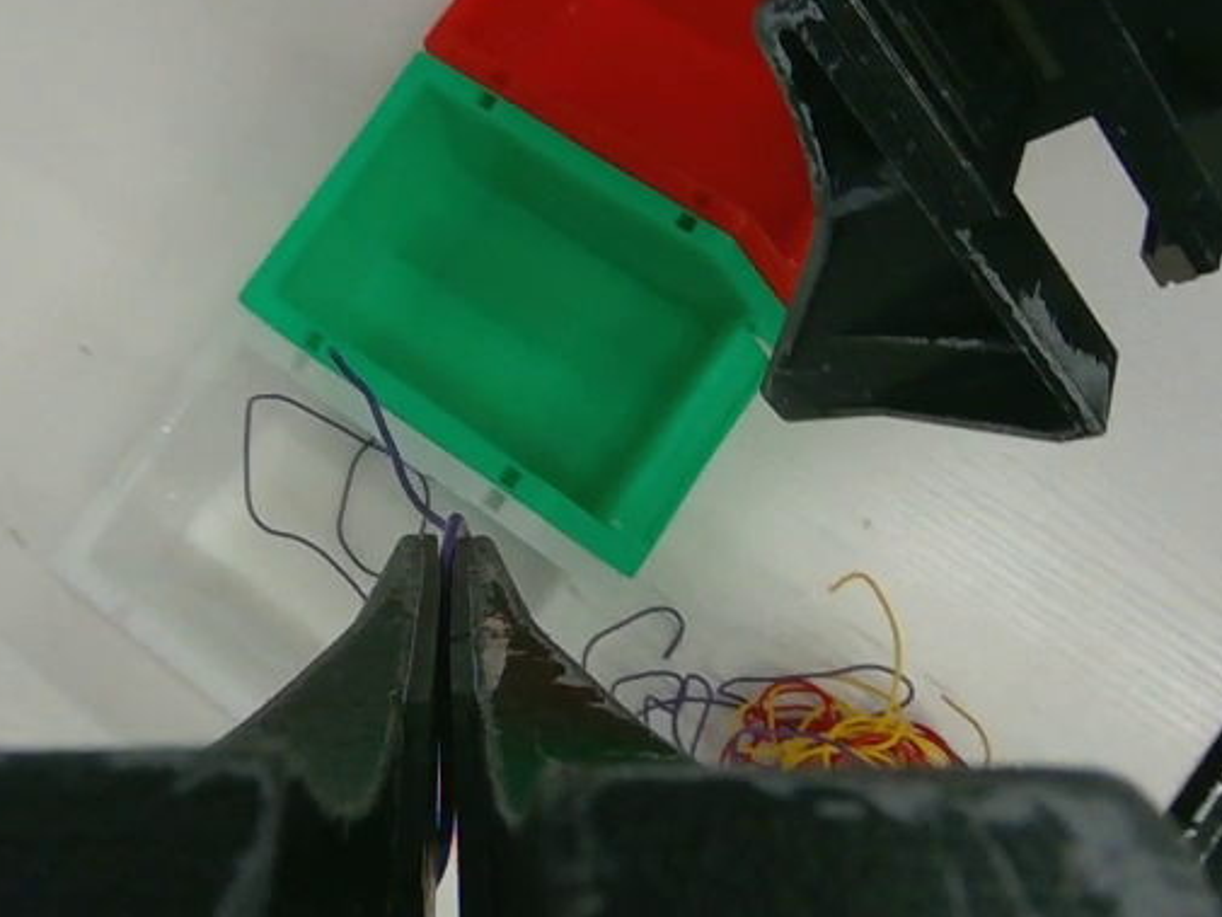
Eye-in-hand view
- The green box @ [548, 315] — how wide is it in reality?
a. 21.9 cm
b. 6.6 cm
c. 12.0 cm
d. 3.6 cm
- c
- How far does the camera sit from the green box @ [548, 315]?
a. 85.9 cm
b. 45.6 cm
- b
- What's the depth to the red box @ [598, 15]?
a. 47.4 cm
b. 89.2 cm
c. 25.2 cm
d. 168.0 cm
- a
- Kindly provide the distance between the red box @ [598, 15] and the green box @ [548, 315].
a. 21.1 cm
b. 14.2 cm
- b
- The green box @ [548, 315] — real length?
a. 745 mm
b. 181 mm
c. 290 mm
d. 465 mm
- b
